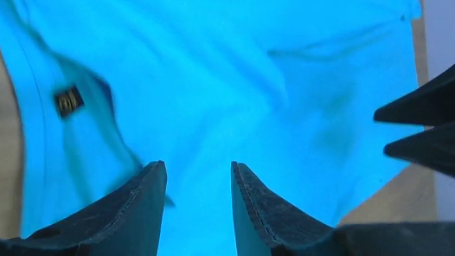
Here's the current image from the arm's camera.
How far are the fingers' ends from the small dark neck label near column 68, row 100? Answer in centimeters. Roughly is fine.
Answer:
About 11 centimeters
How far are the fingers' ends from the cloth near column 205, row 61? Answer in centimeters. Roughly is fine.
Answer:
About 15 centimeters
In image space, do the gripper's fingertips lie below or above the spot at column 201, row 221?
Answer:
Above
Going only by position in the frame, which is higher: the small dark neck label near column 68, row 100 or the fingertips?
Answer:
The small dark neck label near column 68, row 100
